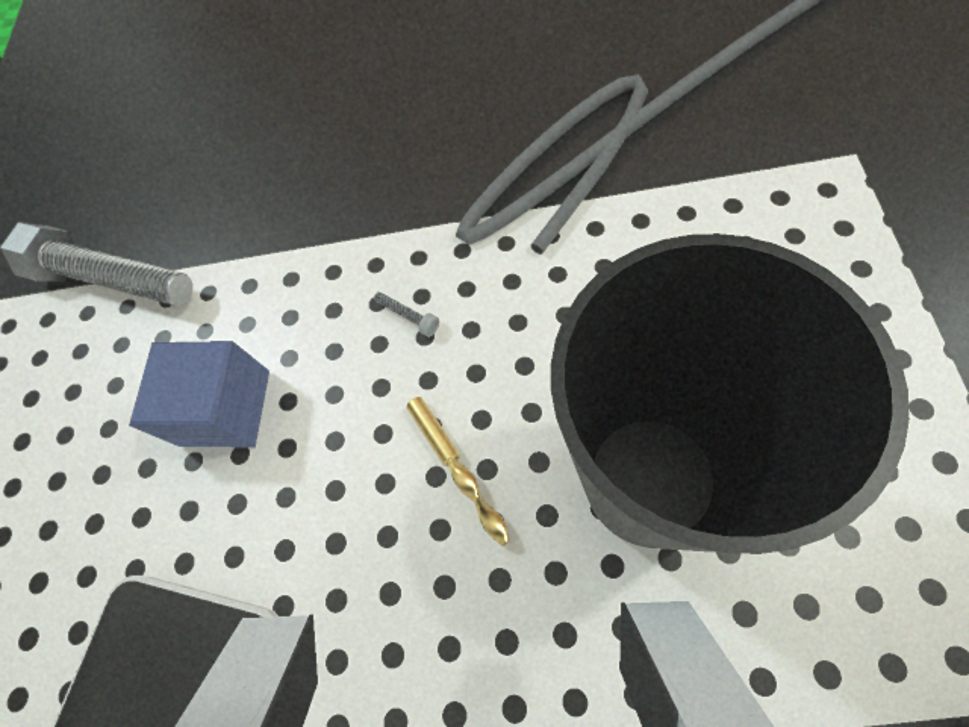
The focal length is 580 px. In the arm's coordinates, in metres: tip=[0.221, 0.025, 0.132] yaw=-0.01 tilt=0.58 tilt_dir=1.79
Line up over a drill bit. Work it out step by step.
Drill bit: pixel (456, 468)
Going straight down, the gripper lands at: (506, 628)
Error right in the picture ≈ -0.016 m
Error up in the picture ≈ 0.057 m
Picture right, in the arm's axes = (cos(yaw), sin(yaw)) = (cos(-0.01), sin(-0.01)) = (1.000, -0.010)
Picture up, in the arm's axes = (-sin(yaw), cos(yaw)) = (0.010, 1.000)
Move = error right · picture right + error up · picture up = -0.016 · (1.000, -0.010) + 0.057 · (0.010, 1.000) = (-0.015, 0.057) m
New position = tip + move = (0.221, 0.025) + (-0.015, 0.057) = (0.206, 0.082) m
Length of the move = √((-0.015)² + 0.057²) = 0.059 m
Lined up before the move (within 0.02 m)? 0.059 ≥ 0.02, so no
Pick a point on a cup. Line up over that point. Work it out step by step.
Cup: pixel (727, 397)
Going straight down, the gripper lands at: (506, 628)
Error right in the picture ≈ 0.077 m
Error up in the picture ≈ 0.065 m
Picture right, in the arm's axes = (cos(yaw), sin(yaw)) = (cos(-0.01), sin(-0.01)) = (1.000, -0.010)
Picture up, in the arm's axes = (-sin(yaw), cos(yaw)) = (0.010, 1.000)
Move = error right · picture right + error up · picture up = 0.077 · (1.000, -0.010) + 0.065 · (0.010, 1.000) = (0.078, 0.064) m
New position = tip + move = (0.221, 0.025) + (0.078, 0.064) = (0.299, 0.089) m
Length of the move = √(0.078² + 0.064²) = 0.101 m
Lined up before the move (within 0.02 m)? 0.101 ≥ 0.02, so no
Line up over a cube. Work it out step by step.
Cube: pixel (200, 394)
Going straight down, the gripper lands at: (506, 628)
Error right in the picture ≈ -0.107 m
Error up in the picture ≈ 0.085 m
Picture right, in the arm's axes = (cos(yaw), sin(yaw)) = (cos(-0.01), sin(-0.01)) = (1.000, -0.010)
Picture up, in the arm's axes = (-sin(yaw), cos(yaw)) = (0.010, 1.000)
Move = error right · picture right + error up · picture up = -0.107 · (1.000, -0.010) + 0.085 · (0.010, 1.000) = (-0.106, 0.086) m
New position = tip + move = (0.221, 0.025) + (-0.106, 0.086) = (0.115, 0.111) m
Length of the move = √((-0.106)² + 0.086²) = 0.136 m
Lined up before the move (within 0.02 m)? 0.136 ≥ 0.02, so no
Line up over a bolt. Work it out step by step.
Bolt: pixel (409, 314)
Going straight down, the gripper lands at: (506, 628)
Error right in the picture ≈ -0.035 m
Error up in the picture ≈ 0.125 m
Picture right, in the arm's axes = (cos(yaw), sin(yaw)) = (cos(-0.01), sin(-0.01)) = (1.000, -0.010)
Picture up, in the arm's axes = (-sin(yaw), cos(yaw)) = (0.010, 1.000)
Move = error right · picture right + error up · picture up = -0.035 · (1.000, -0.010) + 0.125 · (0.010, 1.000) = (-0.034, 0.125) m
New position = tip + move = (0.221, 0.025) + (-0.034, 0.125) = (0.187, 0.150) m
Length of the move = √((-0.034)² + 0.125²) = 0.130 m
Lined up before the move (within 0.02 m)? 0.130 ≥ 0.02, so no
